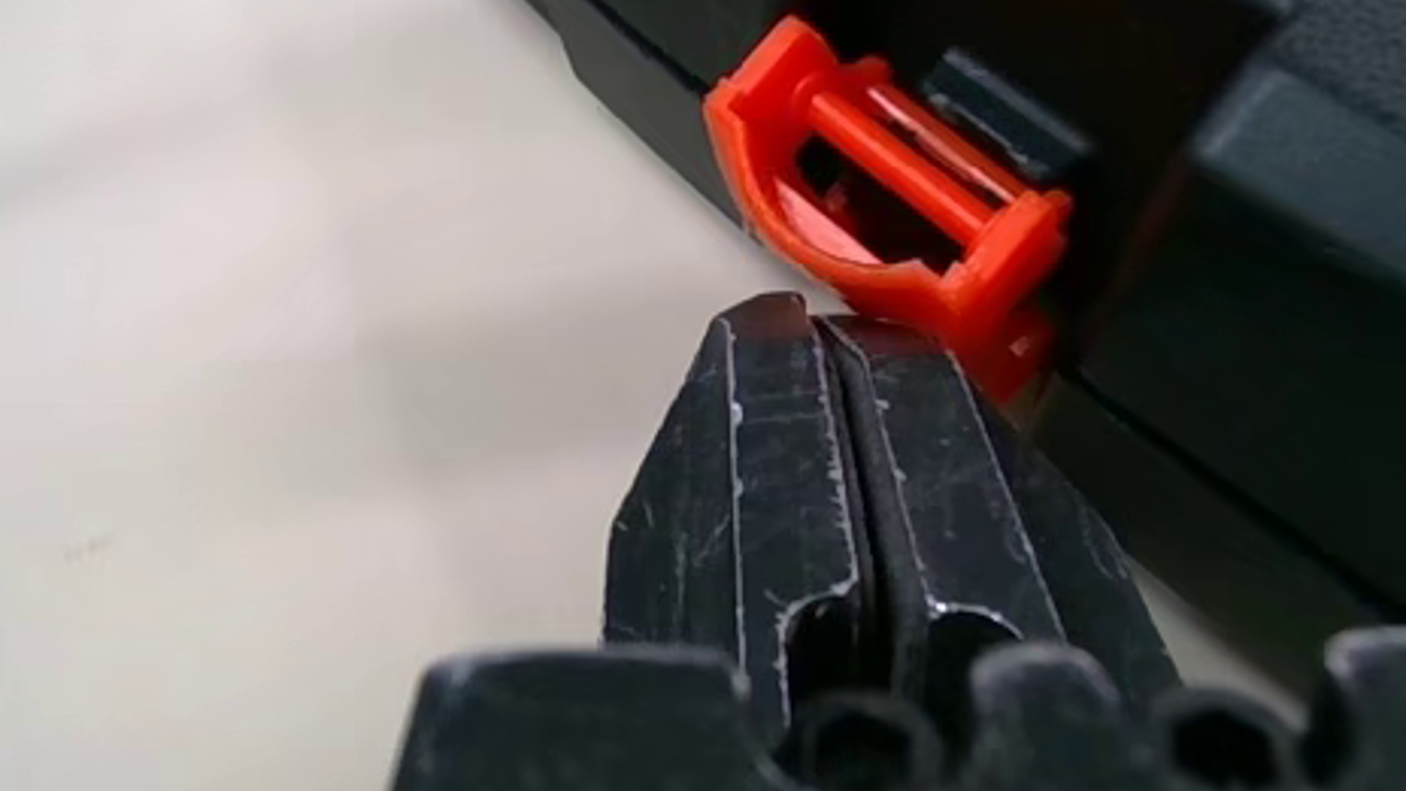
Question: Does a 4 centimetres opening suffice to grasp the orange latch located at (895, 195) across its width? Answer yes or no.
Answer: Yes

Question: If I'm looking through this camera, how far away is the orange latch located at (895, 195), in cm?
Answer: 10.5 centimetres

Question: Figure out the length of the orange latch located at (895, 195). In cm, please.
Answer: 3.5 centimetres

